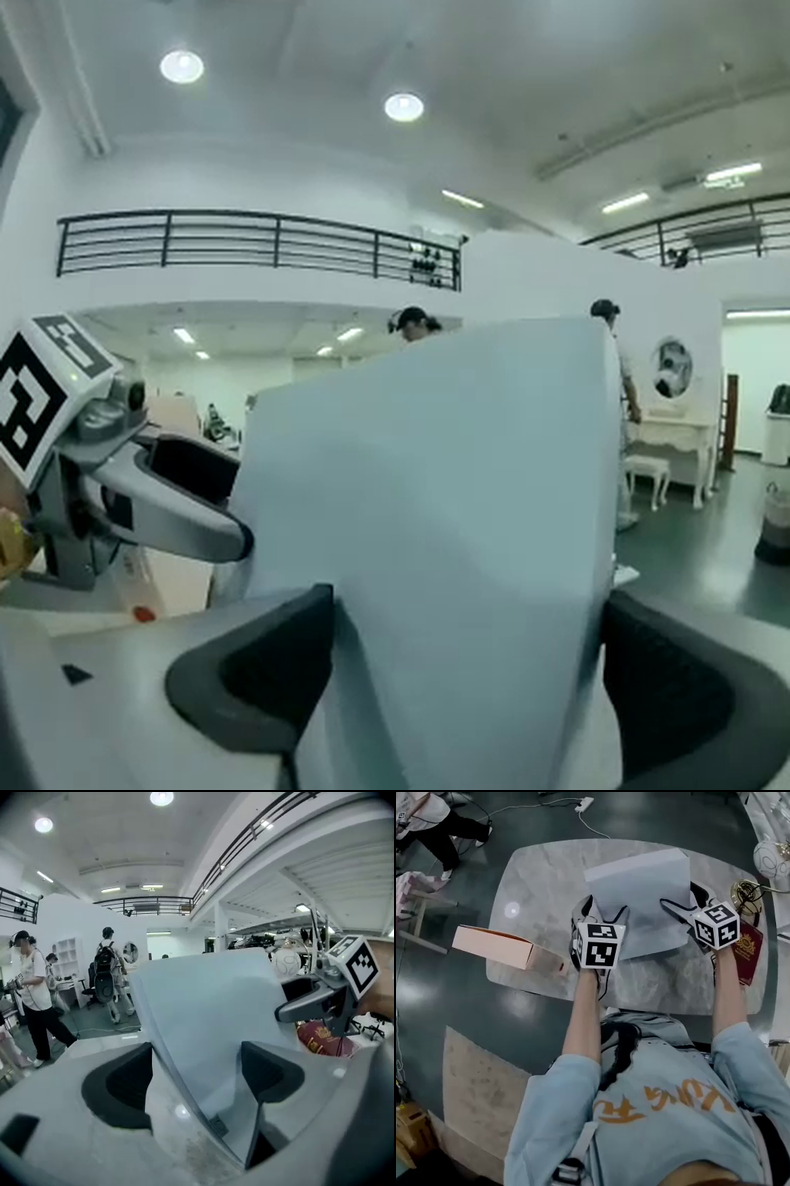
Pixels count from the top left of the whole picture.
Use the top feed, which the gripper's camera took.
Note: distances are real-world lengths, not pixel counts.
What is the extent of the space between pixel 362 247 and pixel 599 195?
19.522ft

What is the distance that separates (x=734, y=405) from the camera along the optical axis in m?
2.524

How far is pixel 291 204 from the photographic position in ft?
14.981

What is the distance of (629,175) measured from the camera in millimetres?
5032

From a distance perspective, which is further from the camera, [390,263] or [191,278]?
[390,263]

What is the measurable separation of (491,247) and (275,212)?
3292 mm

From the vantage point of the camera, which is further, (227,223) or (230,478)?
(227,223)

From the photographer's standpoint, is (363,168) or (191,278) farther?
(363,168)

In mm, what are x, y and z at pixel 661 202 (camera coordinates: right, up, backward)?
(5724, 4740, -5141)

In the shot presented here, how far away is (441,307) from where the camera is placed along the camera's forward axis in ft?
17.618

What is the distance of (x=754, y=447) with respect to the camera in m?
2.717

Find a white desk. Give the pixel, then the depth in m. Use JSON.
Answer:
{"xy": [679, 437], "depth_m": 2.005}

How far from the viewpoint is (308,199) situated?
466.1 cm

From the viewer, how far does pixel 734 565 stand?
1.023m

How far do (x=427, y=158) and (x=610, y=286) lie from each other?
4.399 m

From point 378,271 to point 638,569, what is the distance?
5100mm

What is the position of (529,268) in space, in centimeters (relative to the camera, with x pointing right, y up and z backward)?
(177.2, 178.9, -399.6)

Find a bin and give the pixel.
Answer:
(789, 521)

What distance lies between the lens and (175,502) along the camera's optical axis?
141 mm
